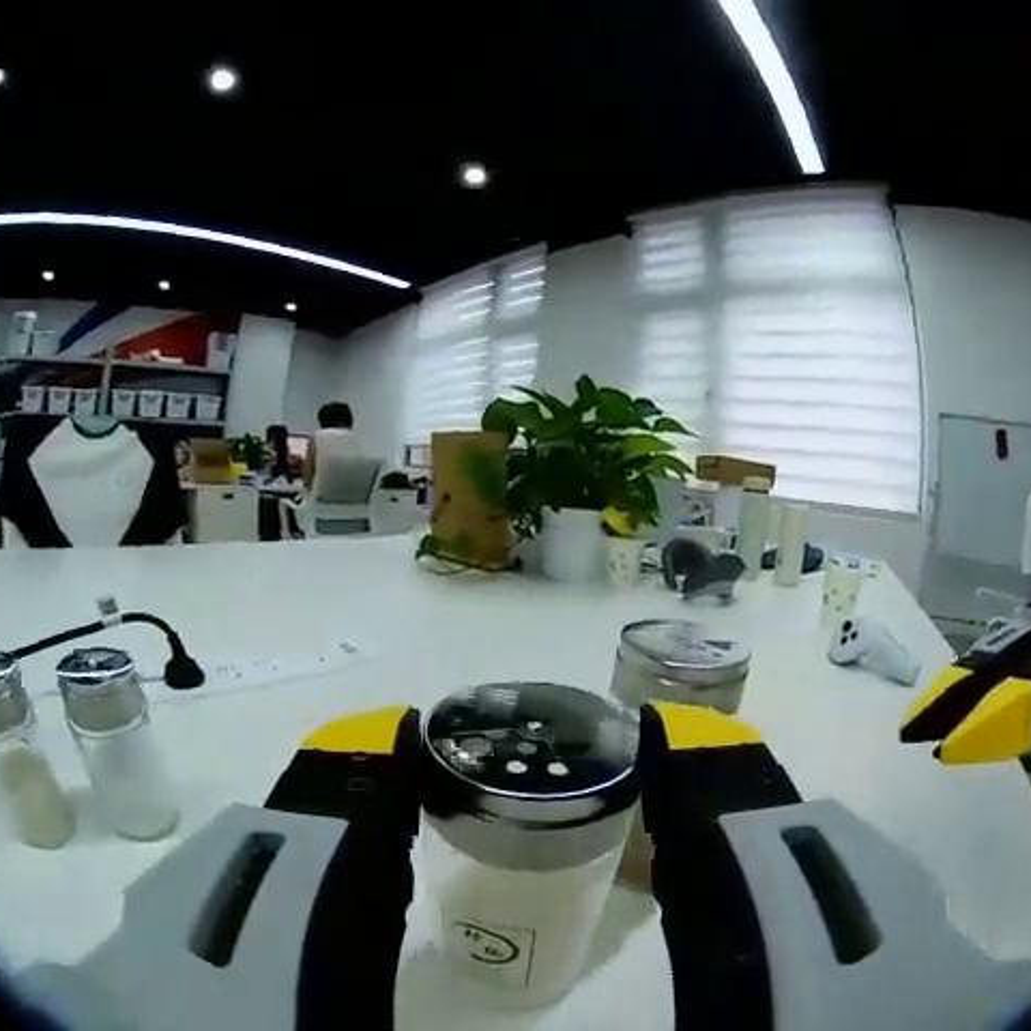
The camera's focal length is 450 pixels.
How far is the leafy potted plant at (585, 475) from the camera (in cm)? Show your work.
Actual size ~ 30.2 cm
Edges: (506, 499), (673, 450)
Size in the image = sqrt((673 - 506)**2 + (499 - 450)**2) = 174 px
Distance = focal length * actual size / size in the image = 450 * 30.2 / 174 = 78.1 cm
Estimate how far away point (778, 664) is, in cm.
42.8
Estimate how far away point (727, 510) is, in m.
1.63
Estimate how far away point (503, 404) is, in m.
0.81
